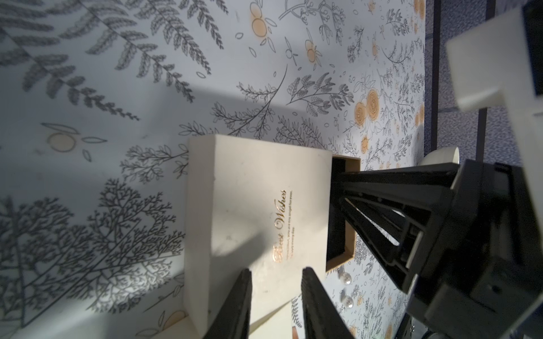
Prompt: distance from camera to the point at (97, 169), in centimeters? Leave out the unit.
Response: 8.4

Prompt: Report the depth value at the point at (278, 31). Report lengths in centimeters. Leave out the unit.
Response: 14.6

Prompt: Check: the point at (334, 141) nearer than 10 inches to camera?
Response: Yes

